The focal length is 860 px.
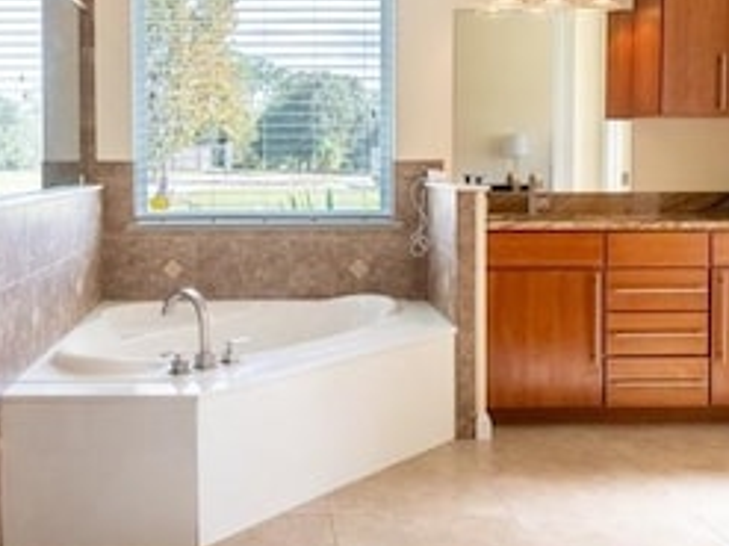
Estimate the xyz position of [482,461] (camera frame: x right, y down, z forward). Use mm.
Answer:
(427, 701, 3461)

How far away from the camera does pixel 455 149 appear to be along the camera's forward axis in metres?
4.17

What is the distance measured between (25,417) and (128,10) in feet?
6.86

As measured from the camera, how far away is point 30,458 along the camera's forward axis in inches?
100

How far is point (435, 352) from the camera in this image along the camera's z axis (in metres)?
3.57

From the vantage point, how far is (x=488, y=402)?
3877mm

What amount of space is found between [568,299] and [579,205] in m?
0.62

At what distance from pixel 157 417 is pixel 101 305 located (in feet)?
4.70

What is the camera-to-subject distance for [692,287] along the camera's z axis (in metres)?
3.91

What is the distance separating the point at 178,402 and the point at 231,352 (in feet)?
1.83

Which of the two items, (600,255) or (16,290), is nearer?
(16,290)

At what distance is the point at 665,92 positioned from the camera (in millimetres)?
3982

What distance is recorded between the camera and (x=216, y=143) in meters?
4.01

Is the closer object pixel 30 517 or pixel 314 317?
pixel 30 517

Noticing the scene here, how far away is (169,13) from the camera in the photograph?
3.89 metres

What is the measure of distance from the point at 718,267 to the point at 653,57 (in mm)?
972

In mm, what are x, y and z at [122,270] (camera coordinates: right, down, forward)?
(-1146, -22, 3954)

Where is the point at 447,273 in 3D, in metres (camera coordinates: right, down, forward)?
(0.33, -0.02, 3.78)

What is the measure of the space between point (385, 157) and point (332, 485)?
5.46ft

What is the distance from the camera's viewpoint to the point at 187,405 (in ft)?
8.48
